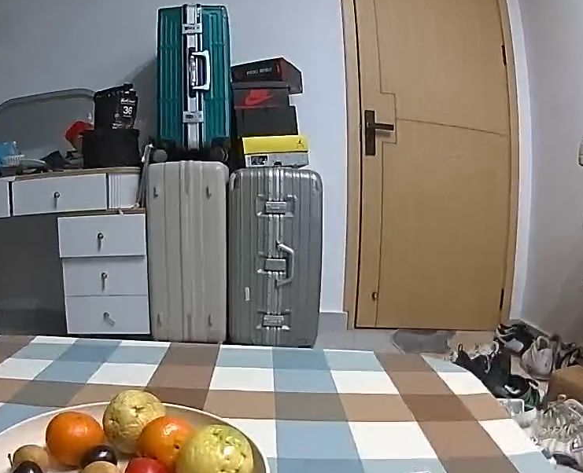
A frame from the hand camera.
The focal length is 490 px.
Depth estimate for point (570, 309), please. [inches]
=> About 75.0 in.
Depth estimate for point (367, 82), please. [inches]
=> About 85.2 in.
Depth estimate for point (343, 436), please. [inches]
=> About 14.4 in.
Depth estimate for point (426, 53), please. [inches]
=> About 86.0 in.
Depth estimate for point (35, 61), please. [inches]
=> About 76.9 in.
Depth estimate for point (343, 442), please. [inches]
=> About 14.0 in.
